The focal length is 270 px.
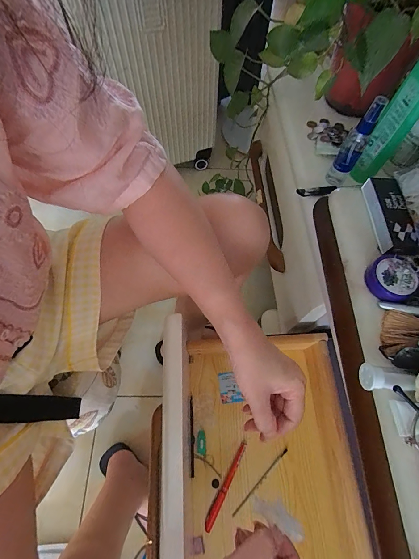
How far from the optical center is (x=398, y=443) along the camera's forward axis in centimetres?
24.5

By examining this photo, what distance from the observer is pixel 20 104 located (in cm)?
18.1

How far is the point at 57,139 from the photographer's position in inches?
8.26

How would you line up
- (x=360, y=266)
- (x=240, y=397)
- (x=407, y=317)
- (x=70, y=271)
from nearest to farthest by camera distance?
(x=407, y=317)
(x=360, y=266)
(x=70, y=271)
(x=240, y=397)

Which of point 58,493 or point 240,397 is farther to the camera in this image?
point 58,493

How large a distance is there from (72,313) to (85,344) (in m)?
0.064

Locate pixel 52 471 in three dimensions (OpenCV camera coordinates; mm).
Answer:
(-227, 277, 388)

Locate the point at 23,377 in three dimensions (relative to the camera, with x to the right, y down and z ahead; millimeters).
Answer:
(-230, 122, 334)

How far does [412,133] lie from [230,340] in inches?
16.16

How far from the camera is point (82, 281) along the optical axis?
0.367 m

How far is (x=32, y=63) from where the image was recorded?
6.92 inches

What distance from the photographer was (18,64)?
0.564ft

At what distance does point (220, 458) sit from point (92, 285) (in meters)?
0.351

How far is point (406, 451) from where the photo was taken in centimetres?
24.0

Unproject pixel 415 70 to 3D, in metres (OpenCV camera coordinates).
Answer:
(0.269, -0.272, 0.354)

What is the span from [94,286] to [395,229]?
1.264ft

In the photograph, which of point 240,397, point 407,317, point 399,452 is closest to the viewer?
point 399,452

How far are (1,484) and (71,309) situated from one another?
203 mm

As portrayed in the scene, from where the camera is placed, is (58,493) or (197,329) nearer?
(197,329)

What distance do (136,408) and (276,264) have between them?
486 mm

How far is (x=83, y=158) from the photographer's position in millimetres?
227

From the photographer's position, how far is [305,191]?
44.1 centimetres

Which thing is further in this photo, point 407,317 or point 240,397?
point 240,397
